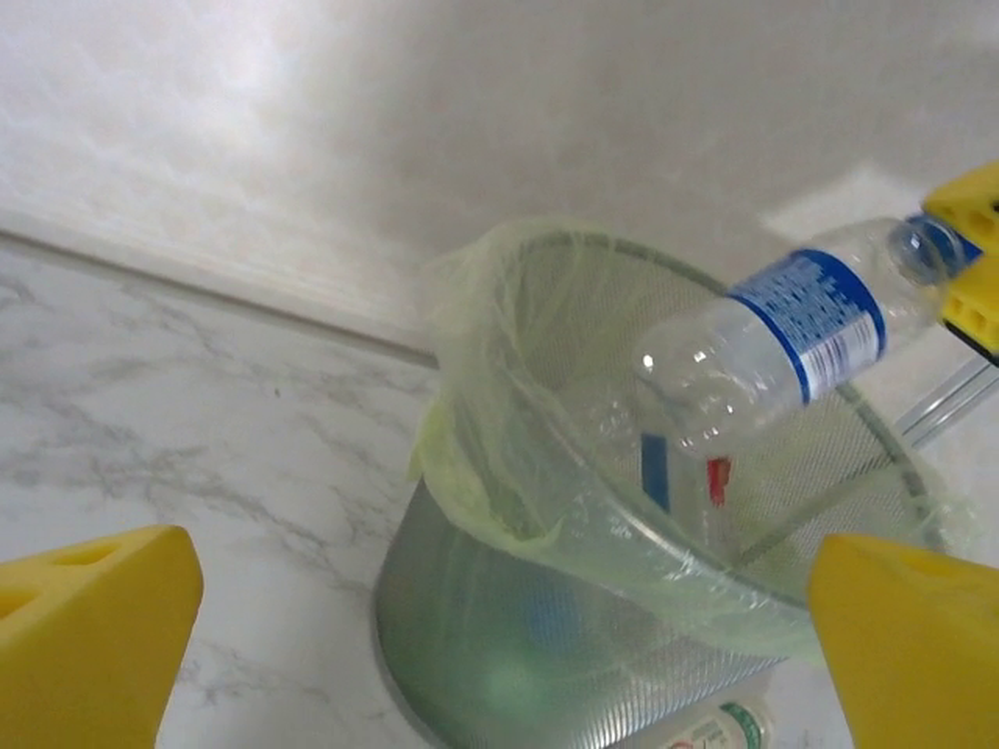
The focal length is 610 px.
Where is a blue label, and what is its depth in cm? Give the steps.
Location: (814, 303)
Opposite edges: (776, 262), (855, 373)
Apparent size = √((855 - 776)² + (373 - 262)²) = 136 px
Real size ≈ 5.3 cm
Depth = focal length · real size / apparent size = 610 · 5.3 / 136 = 23.8 cm
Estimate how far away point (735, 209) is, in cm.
60.8
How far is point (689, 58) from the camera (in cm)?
50.6
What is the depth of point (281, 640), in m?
0.41
